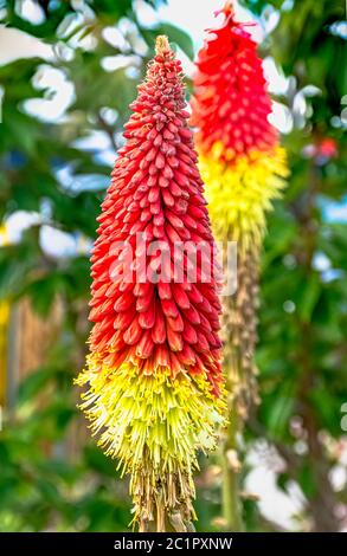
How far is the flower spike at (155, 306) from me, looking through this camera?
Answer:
48.6 cm.
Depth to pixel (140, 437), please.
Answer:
47.9 cm.
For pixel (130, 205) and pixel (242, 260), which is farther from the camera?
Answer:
Pixel (242, 260).
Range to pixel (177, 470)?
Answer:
48.0 cm.
